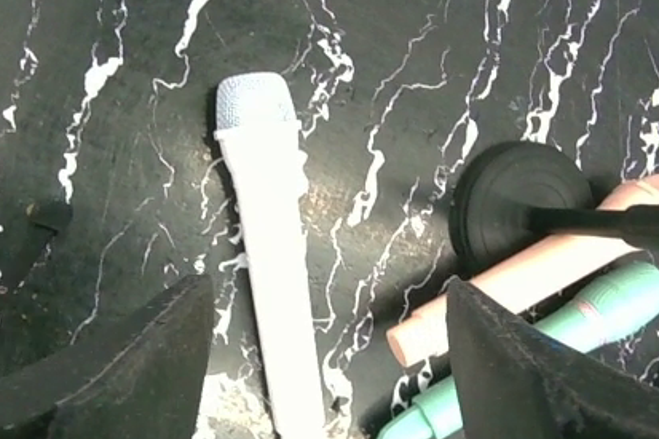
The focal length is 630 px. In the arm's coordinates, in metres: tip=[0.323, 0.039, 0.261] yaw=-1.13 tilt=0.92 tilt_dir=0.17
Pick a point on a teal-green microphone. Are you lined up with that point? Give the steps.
Teal-green microphone: pixel (623, 299)
Going straight down, the gripper lands at: (200, 245)
Gap right in the image ≈ 0.281 m
Gap up in the image ≈ -0.039 m
Image right, in the arm's axes = (cos(yaw), sin(yaw)) = (cos(-1.13), sin(-1.13)) = (0.427, -0.904)
Image up, in the arm's axes = (-sin(yaw), cos(yaw)) = (0.904, 0.427)
Move = gap right × image right + gap up × image up = 0.281 × (0.427, -0.904) + (-0.039) × (0.904, 0.427) = (0.085, -0.271) m
Target = tip + move = (0.323, 0.039) + (0.085, -0.271) = (0.408, -0.232) m
Length of the move = √(0.085² + (-0.271)²) = 0.284 m
Lined up (within 0.02 m)? 0.284 ≥ 0.02, so no
